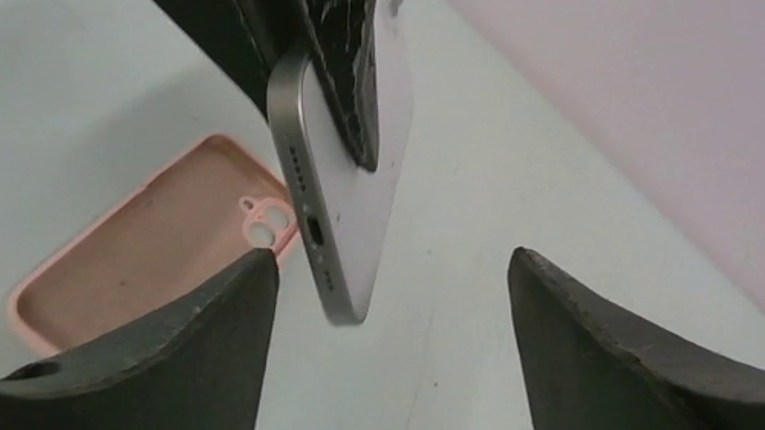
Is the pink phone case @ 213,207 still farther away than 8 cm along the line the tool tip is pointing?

Yes

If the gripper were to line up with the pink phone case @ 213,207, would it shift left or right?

Left

